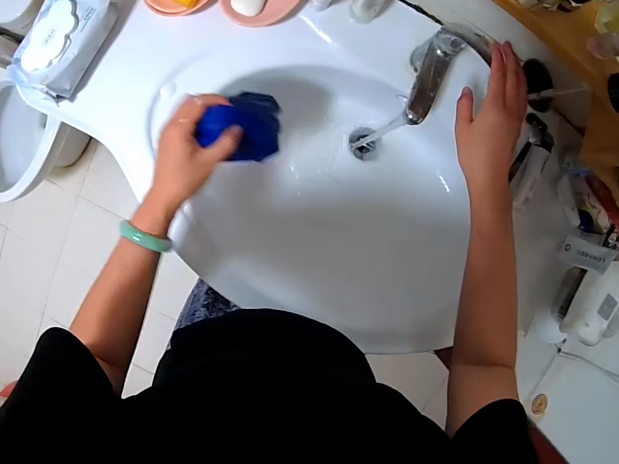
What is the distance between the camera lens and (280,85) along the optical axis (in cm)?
66.0

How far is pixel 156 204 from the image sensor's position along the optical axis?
1.264ft

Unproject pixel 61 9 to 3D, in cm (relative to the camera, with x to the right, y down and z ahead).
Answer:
(-33.3, -31.3, 38.4)

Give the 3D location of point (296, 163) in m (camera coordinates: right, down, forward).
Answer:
(-0.021, -0.121, 0.673)

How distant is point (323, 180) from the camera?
26.00 inches

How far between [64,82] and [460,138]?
524 millimetres

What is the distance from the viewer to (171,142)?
0.379 metres

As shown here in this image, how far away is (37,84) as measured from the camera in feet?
1.342

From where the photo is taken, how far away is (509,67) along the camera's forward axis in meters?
0.365

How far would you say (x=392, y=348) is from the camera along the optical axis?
0.613m

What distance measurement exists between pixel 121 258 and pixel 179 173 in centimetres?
11.0

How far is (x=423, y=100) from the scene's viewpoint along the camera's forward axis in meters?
0.463

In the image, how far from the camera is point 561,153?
592mm

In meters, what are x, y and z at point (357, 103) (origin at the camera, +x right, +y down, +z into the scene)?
(0.096, -0.233, 0.680)
